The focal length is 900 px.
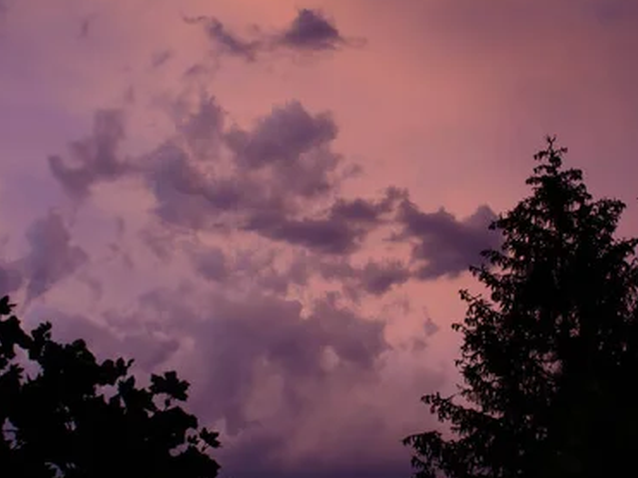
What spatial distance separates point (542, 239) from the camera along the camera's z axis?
21750mm

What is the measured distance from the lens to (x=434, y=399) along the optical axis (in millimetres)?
21774

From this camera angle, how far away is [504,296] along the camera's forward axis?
2188cm

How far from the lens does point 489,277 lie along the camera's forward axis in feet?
72.7

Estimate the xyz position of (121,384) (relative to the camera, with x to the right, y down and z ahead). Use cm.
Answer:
(-75, 56, 351)

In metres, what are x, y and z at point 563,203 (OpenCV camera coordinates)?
(6.03, -0.88, 21.99)

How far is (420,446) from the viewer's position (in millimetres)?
21545

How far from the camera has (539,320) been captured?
68.9 ft

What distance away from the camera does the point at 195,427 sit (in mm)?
3471

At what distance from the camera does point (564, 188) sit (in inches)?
872

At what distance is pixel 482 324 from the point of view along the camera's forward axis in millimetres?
21515

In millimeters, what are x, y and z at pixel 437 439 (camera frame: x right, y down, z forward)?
(2863, 4839, 21550)
